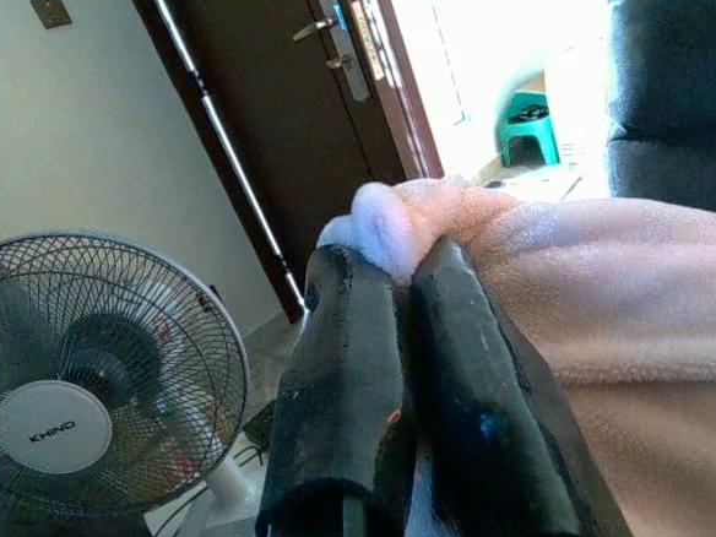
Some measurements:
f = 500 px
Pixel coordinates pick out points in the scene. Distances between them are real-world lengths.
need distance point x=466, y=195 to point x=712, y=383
Just about 2.1 inches.

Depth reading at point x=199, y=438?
I'd say 21.0 inches.

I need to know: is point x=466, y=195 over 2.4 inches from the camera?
yep

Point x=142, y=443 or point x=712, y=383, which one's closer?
Point x=712, y=383 is the nearer one.

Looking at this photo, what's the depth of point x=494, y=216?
It's 4.0 inches away.

